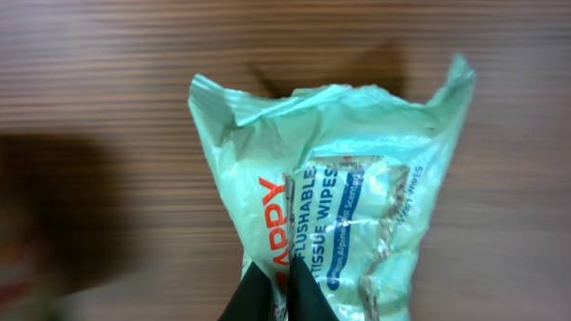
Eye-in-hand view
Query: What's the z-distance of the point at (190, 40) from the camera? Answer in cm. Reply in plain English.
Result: Approximately 9.6 cm.
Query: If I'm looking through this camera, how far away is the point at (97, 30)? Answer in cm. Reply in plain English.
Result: Looks like 9.4 cm.
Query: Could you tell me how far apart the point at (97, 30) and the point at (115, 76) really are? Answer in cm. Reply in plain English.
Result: About 1.4 cm, straight-line.
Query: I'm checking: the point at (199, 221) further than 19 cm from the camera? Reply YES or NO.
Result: NO
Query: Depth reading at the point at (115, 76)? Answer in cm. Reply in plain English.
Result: Roughly 10.0 cm from the viewpoint.
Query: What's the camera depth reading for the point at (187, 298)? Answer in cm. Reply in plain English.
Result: It's about 13.9 cm away.
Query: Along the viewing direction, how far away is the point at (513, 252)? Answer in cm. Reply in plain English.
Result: Looks like 13.2 cm.
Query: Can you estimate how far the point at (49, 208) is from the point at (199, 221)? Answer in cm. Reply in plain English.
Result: ~6.0 cm
